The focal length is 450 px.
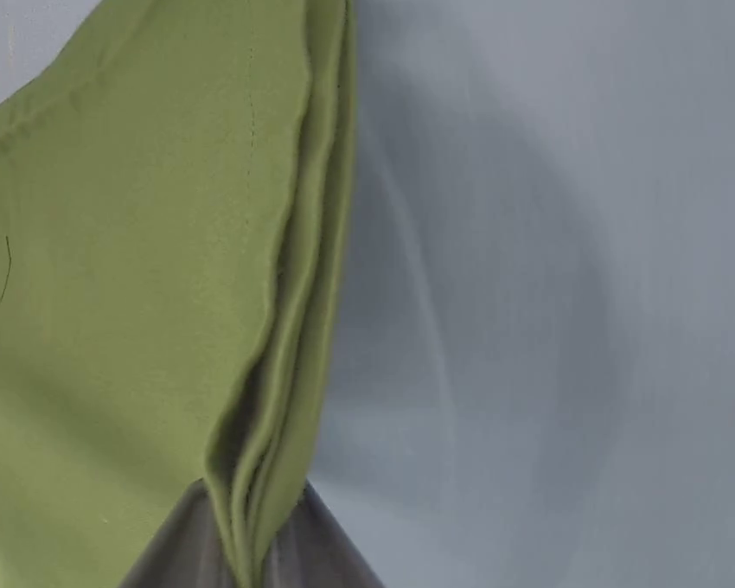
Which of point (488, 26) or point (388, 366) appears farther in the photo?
point (388, 366)

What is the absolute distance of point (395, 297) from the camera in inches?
4.57

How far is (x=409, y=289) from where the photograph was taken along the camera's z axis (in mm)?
114

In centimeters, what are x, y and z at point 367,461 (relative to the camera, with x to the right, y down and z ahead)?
(0.1, 4.7, 12.6)

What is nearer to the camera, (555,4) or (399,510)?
(555,4)

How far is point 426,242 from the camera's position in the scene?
0.110 meters

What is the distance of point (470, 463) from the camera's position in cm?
11.0

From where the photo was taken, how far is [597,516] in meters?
0.094

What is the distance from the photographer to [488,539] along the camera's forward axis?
4.27 inches

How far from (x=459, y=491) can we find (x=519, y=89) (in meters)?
0.094

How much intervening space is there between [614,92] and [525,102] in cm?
1.9

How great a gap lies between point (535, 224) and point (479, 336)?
0.091 ft

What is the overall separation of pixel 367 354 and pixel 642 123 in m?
0.083

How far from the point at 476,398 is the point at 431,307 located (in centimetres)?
2.4

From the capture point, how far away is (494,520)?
0.107m

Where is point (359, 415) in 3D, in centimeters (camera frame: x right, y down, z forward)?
(-0.2, 3.4, 12.6)

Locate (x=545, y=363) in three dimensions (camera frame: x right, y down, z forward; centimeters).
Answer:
(3.9, 1.5, 9.8)

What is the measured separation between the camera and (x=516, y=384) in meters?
0.102

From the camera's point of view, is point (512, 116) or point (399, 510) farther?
point (399, 510)

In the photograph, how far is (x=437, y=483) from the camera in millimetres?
115
